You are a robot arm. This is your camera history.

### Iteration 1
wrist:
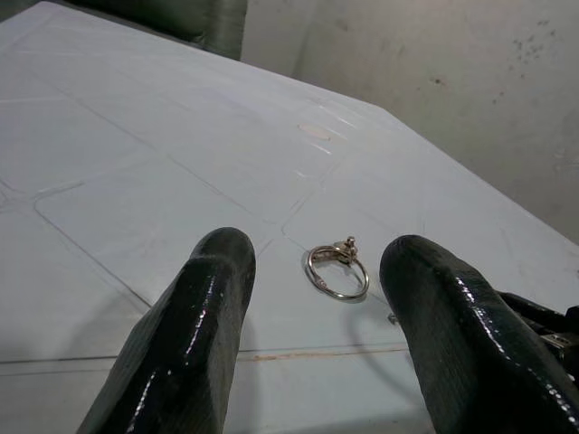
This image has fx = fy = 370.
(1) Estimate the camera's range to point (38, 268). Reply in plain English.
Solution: The depth is 154 mm.
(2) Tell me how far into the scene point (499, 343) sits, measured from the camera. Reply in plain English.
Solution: About 60 mm from the camera.
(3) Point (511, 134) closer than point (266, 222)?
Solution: No

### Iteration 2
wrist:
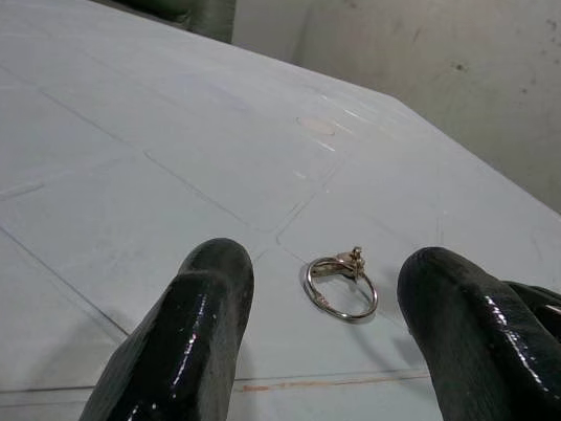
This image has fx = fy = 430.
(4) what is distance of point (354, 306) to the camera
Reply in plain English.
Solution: About 225 mm.
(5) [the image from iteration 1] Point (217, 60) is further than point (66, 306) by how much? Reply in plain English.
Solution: 587 mm more distance.
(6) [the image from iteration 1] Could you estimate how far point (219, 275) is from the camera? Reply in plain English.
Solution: Around 73 mm.
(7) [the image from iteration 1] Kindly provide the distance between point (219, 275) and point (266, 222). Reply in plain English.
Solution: Around 185 mm, point to point.
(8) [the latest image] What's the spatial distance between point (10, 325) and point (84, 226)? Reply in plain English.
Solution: I get 67 mm.
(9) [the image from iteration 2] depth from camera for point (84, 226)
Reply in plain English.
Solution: That's 205 mm.
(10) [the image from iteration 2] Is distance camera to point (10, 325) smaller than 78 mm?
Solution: No
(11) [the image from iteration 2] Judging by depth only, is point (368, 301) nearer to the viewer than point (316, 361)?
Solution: No
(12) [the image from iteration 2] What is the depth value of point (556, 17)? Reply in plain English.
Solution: It's 874 mm away.
